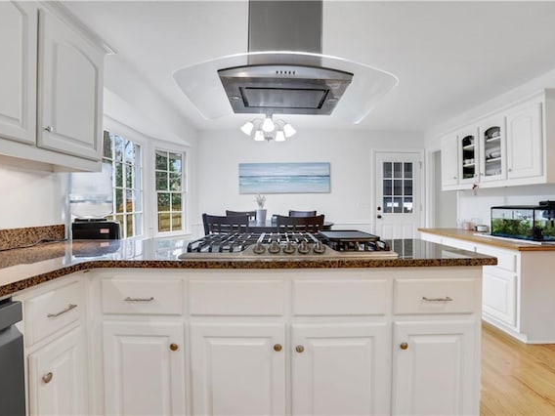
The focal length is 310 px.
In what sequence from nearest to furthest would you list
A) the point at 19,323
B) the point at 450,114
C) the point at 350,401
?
the point at 19,323 < the point at 350,401 < the point at 450,114

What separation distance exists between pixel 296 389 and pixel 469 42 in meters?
2.63

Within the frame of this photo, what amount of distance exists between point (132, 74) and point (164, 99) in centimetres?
75

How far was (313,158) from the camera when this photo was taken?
514cm

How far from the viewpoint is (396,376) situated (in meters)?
1.31

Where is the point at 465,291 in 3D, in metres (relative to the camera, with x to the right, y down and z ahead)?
(0.81, 0.36, 1.32)

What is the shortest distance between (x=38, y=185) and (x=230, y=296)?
1.51 metres

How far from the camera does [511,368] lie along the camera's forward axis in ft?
7.13

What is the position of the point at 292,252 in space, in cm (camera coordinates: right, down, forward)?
(7, 20, 142)

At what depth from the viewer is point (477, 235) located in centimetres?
319

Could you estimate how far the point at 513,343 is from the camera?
8.47 feet

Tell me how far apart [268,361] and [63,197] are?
1.79m

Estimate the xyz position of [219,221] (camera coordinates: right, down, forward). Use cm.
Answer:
(-55, 12, 292)

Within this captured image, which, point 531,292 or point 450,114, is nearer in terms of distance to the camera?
point 531,292

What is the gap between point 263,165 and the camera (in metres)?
5.11

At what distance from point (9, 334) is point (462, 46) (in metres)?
3.12

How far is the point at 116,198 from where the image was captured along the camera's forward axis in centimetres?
347

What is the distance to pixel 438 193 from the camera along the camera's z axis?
528 cm

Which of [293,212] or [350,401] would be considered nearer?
[350,401]

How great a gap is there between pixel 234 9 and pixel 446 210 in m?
4.88

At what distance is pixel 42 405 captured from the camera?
3.67 feet

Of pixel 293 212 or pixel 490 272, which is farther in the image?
pixel 293 212

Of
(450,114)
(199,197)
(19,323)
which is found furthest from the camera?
(199,197)
